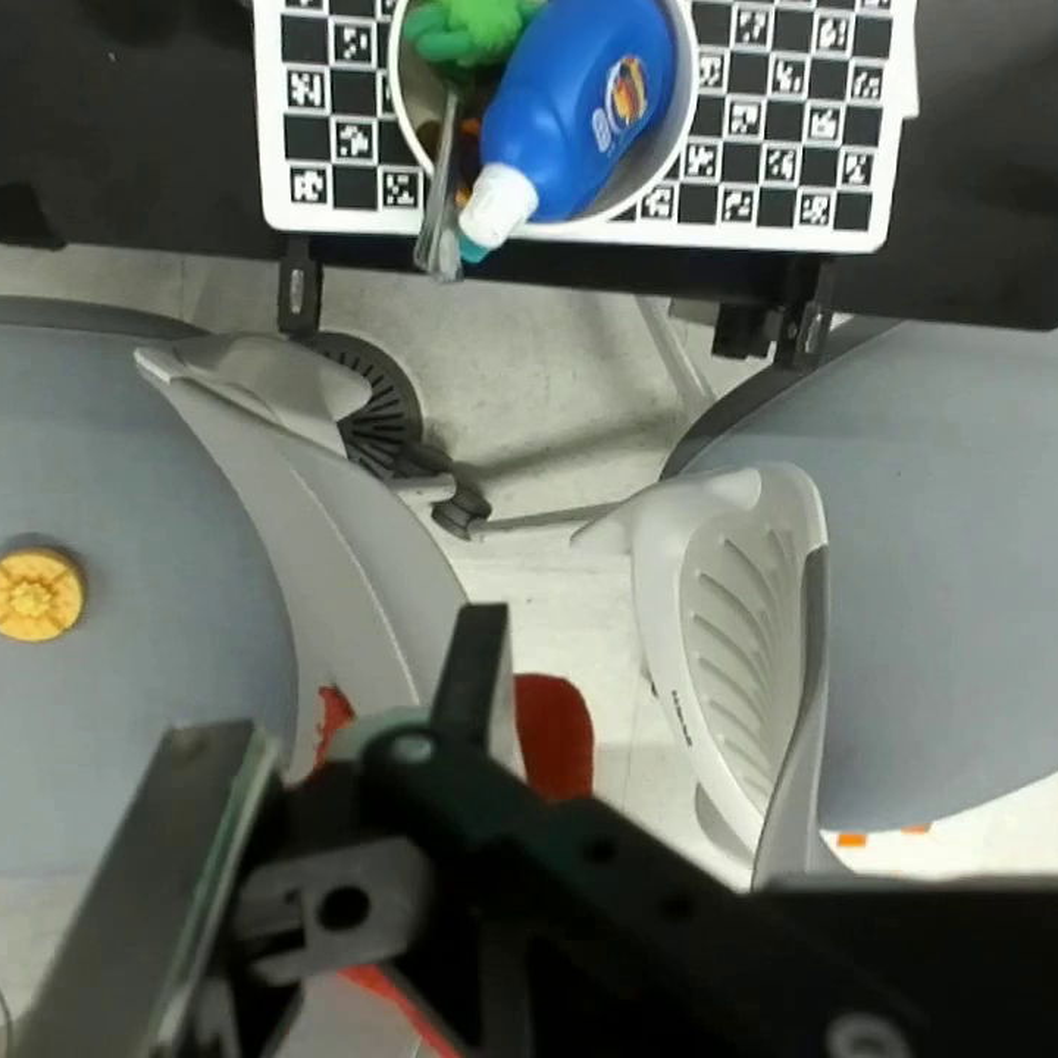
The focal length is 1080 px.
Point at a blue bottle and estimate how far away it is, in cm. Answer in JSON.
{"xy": [582, 97], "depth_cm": 41.2}
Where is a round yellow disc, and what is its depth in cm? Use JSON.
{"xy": [27, 589], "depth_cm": 83.3}
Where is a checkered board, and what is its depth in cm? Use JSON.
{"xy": [778, 178], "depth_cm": 49.8}
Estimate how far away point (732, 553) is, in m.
0.698
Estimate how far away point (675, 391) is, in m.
1.366
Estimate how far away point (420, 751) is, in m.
0.117
